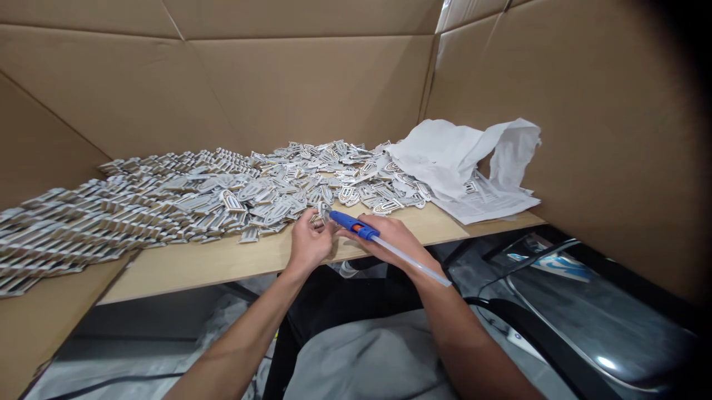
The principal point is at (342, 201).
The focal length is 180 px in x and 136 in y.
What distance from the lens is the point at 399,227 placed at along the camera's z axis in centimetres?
26.2

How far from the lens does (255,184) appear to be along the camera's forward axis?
0.43 meters

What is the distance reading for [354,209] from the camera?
438 millimetres

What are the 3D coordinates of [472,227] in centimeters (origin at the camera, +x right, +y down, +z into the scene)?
(27.1, 7.2, 36.7)

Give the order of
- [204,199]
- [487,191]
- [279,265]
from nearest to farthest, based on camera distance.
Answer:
[279,265], [204,199], [487,191]

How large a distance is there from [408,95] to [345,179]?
54.2 cm

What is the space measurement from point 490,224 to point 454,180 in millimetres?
143

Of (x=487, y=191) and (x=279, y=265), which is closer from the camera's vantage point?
(x=279, y=265)

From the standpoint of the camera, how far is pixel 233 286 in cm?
62.1

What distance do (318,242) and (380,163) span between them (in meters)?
0.37

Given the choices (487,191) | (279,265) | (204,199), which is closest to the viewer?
(279,265)

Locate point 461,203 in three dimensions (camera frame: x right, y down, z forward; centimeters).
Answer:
(28.9, 0.7, 43.1)

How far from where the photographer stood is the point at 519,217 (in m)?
0.38

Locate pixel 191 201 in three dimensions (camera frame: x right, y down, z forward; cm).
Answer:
(-29.9, 0.0, 34.9)

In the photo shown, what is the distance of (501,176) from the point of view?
0.42 m

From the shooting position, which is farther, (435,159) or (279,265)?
(435,159)

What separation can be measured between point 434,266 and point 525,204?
0.32m

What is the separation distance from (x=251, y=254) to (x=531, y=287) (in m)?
1.44

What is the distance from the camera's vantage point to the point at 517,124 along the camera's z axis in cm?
35.2

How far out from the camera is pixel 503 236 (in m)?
1.08

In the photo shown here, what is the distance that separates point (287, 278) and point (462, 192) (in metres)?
0.44

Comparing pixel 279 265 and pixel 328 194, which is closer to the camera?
pixel 279 265

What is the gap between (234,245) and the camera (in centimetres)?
35.0
